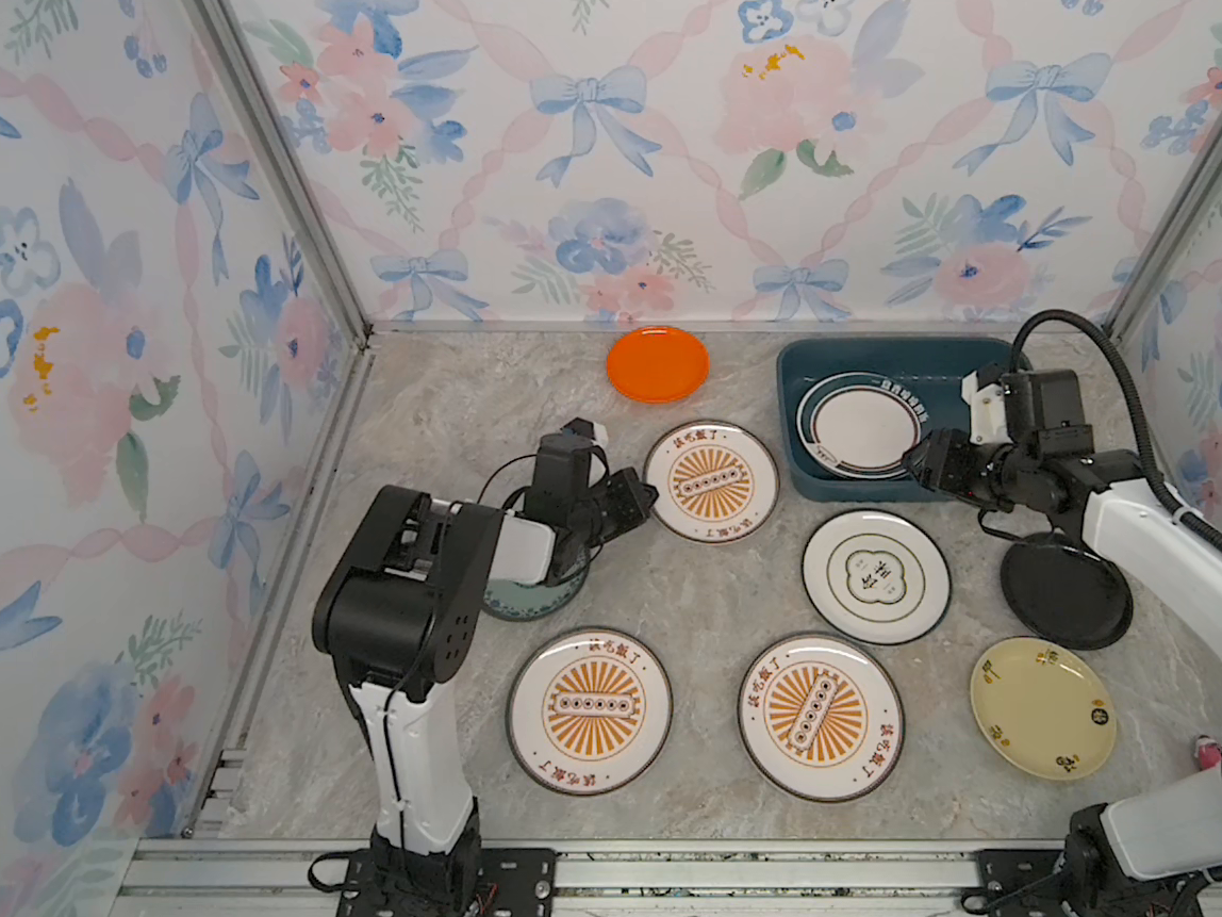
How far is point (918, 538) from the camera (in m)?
0.985
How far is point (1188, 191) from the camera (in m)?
1.054
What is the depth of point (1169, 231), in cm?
109.9
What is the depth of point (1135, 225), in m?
1.126
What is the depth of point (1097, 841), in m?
0.670
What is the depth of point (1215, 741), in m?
0.837
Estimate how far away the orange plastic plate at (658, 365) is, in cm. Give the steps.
Physical span ≈ 15.3 cm
Edge pixels: (607, 365), (710, 365)
Span in the image = 710 − 607 = 103 px
Focal length ≈ 790 px
Depth = focal length × physical span ÷ span in the image = 790 × 15.3 ÷ 103 = 117.3 cm
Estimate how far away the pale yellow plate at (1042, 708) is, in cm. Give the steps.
Physical span ≈ 15.0 cm
Edge pixels: (972, 708), (1111, 708)
Span in the image = 1111 − 972 = 139 px
Depth = focal length × physical span ÷ span in the image = 790 × 15.0 ÷ 139 = 85.3 cm
